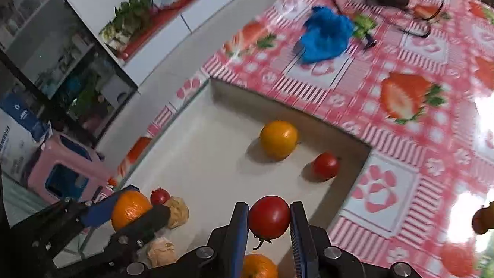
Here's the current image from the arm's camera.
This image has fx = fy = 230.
Does the red tomato seen at 325,166 fit in 0.04 meters of space side to side?
yes
How far is the red tomato seen at 325,166 from where the picture was taken?
0.194 meters
